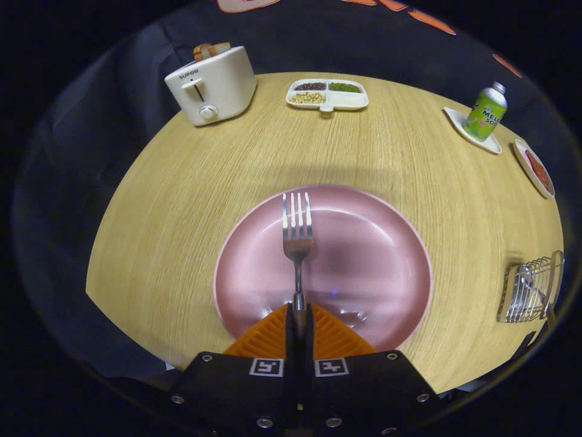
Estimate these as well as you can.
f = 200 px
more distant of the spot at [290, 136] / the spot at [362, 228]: the spot at [290, 136]
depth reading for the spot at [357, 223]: 20 centimetres
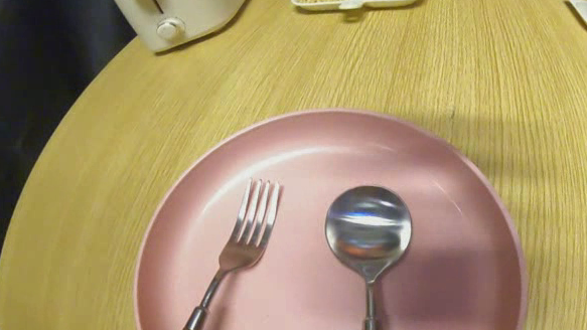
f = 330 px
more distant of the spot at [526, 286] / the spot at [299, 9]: the spot at [299, 9]
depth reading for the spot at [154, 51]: 39 centimetres
